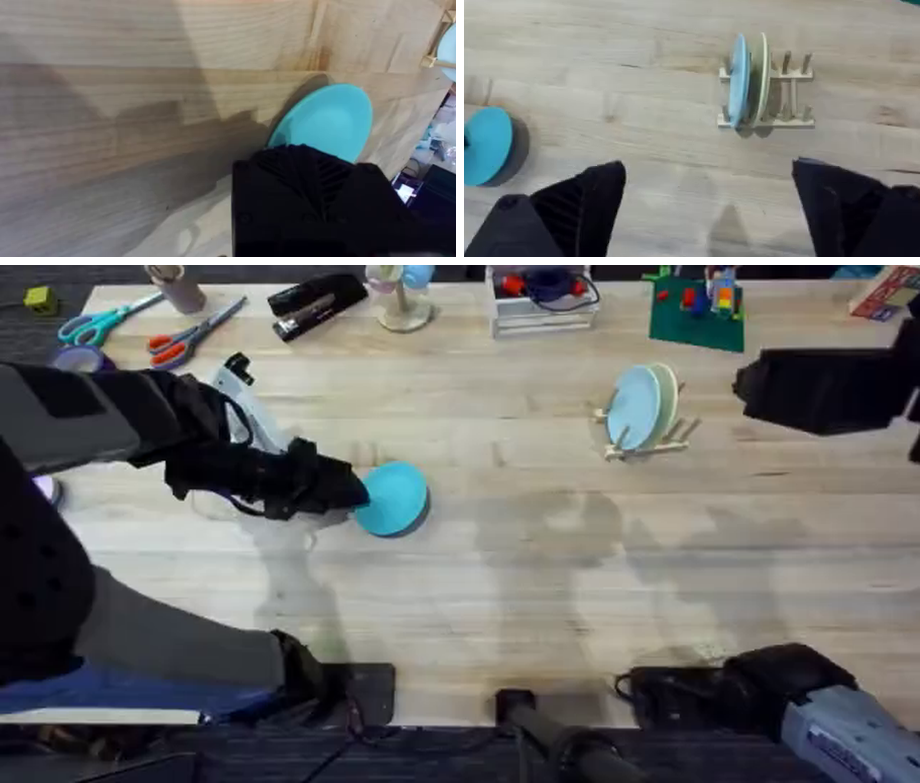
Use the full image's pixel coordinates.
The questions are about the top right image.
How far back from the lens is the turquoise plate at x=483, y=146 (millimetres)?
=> ~526 mm
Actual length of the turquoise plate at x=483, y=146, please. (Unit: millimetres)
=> ~115 mm
